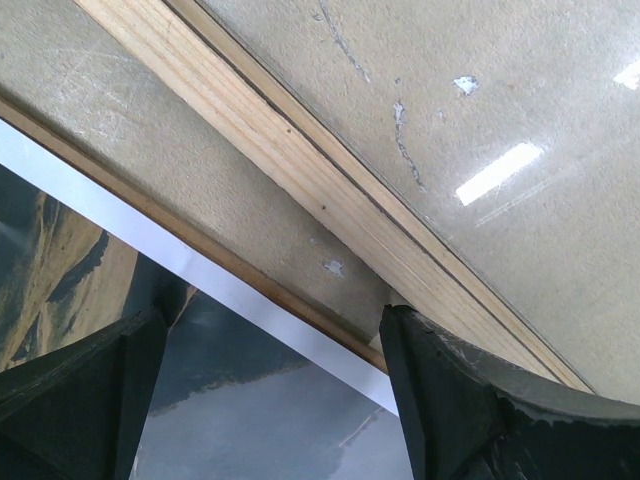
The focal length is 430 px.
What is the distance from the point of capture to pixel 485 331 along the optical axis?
0.537 ft

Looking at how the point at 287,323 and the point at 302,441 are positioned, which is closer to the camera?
the point at 287,323

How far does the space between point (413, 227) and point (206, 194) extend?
70 mm

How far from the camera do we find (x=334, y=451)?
177 millimetres

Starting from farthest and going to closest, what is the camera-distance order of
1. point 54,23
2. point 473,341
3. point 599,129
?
point 473,341 → point 599,129 → point 54,23

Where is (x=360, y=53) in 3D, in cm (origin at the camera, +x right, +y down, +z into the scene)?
(1.2, -5.5, 12.7)

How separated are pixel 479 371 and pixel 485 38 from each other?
0.315ft

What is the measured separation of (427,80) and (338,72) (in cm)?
2.7

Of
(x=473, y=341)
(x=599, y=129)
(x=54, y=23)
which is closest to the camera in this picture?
(x=54, y=23)

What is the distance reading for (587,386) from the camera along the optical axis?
17.6cm

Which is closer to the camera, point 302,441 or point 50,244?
point 50,244

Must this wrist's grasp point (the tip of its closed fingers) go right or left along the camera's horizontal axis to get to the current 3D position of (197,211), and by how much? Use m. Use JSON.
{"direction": "left", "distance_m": 0.025}

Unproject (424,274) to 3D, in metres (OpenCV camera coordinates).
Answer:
(0.037, 0.012, 0.154)

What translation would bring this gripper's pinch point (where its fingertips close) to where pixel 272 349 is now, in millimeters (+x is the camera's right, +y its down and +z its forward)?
(-2, 14, 10)

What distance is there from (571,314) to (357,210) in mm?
92

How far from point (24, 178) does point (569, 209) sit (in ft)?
0.586

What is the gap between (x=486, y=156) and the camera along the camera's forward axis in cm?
14.1

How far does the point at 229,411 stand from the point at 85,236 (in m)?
0.086

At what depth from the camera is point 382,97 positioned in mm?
132

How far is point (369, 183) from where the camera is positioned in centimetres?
14.2

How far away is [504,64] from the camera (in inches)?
5.17

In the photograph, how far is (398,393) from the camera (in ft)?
0.470

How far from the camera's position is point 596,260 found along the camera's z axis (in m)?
0.157

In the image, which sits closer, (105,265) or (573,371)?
(105,265)

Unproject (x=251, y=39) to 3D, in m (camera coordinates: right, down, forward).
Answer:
(-0.020, -0.058, 0.124)

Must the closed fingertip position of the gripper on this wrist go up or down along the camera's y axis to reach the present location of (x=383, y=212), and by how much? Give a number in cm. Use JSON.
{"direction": "up", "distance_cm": 3.6}

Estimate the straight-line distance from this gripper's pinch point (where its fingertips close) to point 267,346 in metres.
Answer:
0.016
